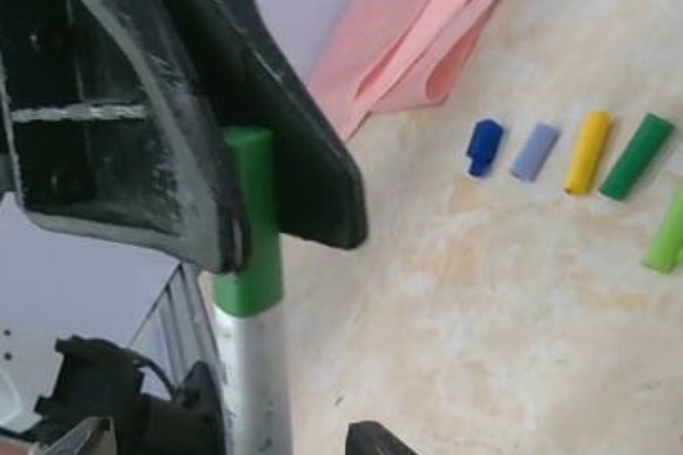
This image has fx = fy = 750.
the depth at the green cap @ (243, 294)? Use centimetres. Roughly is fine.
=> 12 centimeters.
